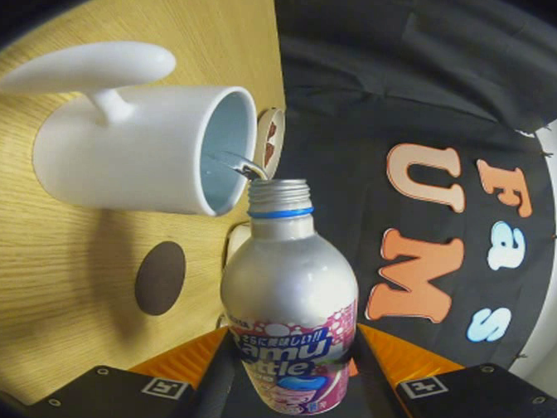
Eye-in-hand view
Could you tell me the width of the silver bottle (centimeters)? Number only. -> 6.0
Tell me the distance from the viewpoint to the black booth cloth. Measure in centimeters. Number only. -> 74.0
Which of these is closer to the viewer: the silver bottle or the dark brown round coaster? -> silver bottle
